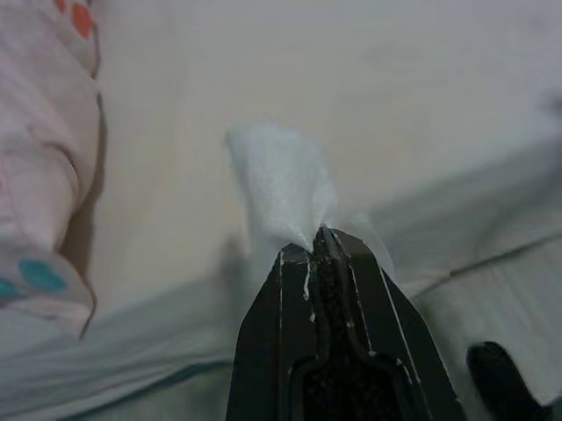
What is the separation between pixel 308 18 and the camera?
1.251 ft

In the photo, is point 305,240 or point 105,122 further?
point 105,122

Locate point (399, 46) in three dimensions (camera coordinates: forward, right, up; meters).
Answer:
(0.348, 0.113, 0.163)

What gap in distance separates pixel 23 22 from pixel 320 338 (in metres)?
0.306

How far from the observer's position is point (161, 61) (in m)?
0.373

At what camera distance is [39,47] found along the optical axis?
0.251 meters

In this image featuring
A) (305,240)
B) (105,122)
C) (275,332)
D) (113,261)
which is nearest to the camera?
(275,332)

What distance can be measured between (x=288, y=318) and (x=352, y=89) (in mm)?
301

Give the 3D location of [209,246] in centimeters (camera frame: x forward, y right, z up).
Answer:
(27.6, -5.7, -2.6)

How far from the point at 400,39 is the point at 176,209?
0.271 metres

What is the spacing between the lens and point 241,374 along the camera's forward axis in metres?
0.061

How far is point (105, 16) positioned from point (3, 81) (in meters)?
0.242

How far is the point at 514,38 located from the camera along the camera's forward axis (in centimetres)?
33.6

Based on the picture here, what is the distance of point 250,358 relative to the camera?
0.206 ft

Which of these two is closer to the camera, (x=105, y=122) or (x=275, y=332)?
(x=275, y=332)

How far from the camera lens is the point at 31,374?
0.265 metres

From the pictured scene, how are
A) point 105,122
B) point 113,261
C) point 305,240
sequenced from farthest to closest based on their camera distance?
point 105,122, point 113,261, point 305,240

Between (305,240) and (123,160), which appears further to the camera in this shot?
(123,160)

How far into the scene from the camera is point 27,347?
10.31 inches

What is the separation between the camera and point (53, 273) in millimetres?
211

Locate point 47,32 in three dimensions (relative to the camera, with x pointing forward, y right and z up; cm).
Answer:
(26.3, -17.5, 13.4)

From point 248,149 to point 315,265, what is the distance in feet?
0.187

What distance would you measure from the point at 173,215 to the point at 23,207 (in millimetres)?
106
